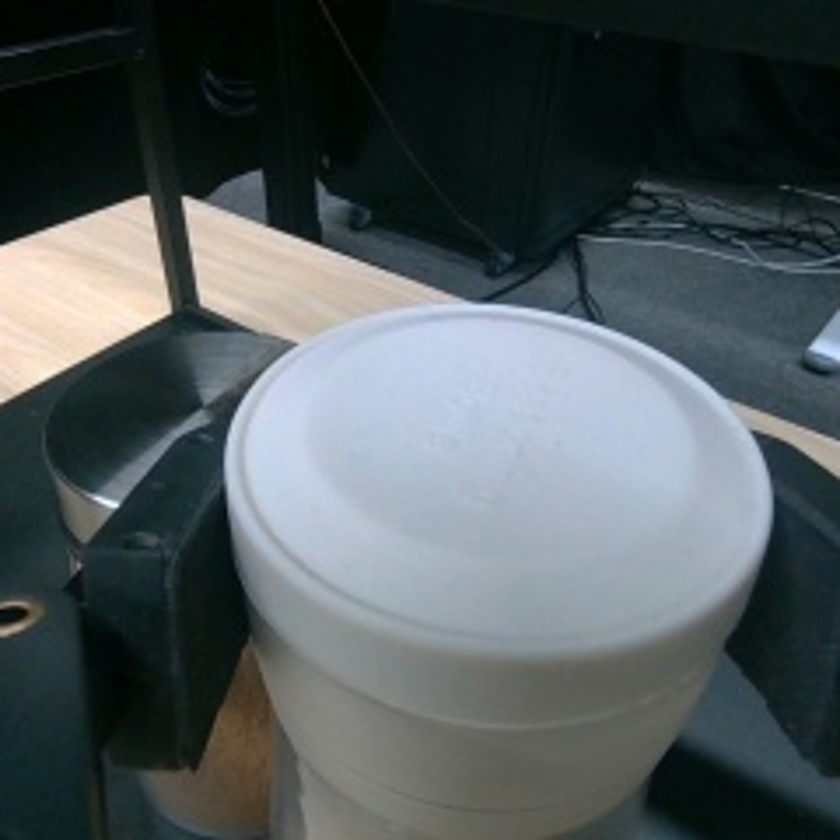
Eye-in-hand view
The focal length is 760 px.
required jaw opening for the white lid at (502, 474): 5.3 centimetres
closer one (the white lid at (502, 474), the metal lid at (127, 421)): the white lid
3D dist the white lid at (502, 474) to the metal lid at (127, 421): 9.3 centimetres
